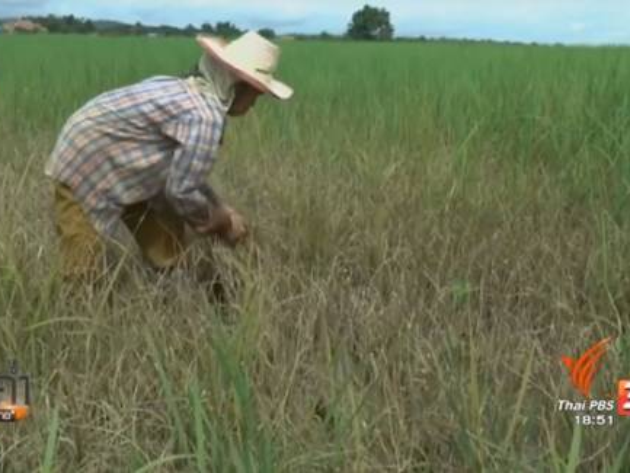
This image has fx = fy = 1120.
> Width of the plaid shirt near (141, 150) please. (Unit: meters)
0.55 metres
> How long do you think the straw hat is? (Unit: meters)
0.37 metres
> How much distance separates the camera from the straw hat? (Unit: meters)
3.85 metres
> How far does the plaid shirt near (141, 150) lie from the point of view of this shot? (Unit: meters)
4.03 metres
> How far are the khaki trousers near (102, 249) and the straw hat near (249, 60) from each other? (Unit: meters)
0.88 metres
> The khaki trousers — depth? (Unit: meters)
4.10 metres
